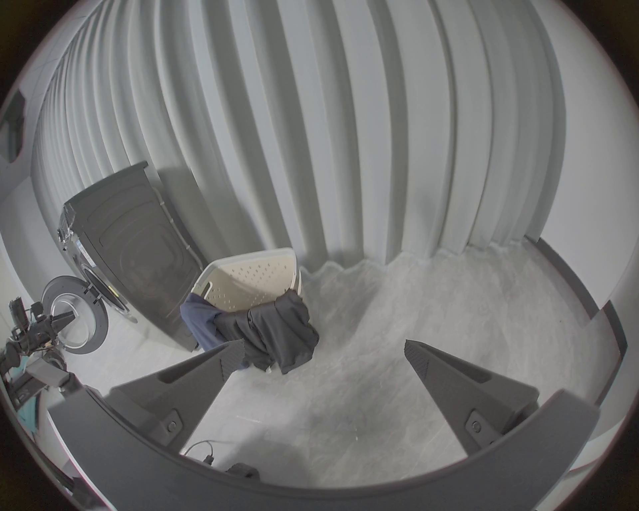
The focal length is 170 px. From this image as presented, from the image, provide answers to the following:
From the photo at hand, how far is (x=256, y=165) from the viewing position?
2.135 feet

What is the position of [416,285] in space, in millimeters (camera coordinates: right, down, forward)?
(478, 149, 783)

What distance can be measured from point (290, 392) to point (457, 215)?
1.10 m

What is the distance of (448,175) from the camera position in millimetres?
593

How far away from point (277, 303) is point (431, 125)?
83.2 centimetres

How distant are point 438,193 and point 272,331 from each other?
0.83m

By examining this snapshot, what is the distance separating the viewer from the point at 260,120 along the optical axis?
1.796ft

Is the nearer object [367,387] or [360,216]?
[367,387]

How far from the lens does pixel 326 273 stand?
0.98 meters

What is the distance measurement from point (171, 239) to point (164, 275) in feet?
0.56

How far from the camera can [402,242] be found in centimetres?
92.3

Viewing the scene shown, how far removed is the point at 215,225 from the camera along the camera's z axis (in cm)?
78.2

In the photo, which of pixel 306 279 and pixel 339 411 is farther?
pixel 306 279

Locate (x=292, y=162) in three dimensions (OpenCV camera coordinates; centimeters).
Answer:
(-10.7, -36.6, 62.3)

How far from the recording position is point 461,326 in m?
0.56

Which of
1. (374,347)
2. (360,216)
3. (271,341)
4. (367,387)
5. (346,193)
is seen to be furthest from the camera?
(360,216)

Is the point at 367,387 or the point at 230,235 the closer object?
the point at 367,387

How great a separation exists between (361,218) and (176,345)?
1.11 meters

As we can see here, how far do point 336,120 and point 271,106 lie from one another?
237mm

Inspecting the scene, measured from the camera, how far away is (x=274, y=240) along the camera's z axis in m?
0.85

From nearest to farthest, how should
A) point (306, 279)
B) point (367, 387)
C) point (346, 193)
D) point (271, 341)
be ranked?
1. point (271, 341)
2. point (367, 387)
3. point (346, 193)
4. point (306, 279)

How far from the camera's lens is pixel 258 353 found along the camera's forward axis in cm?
48.9

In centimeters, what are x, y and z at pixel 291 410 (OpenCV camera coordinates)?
(-9.7, 52.9, 46.5)
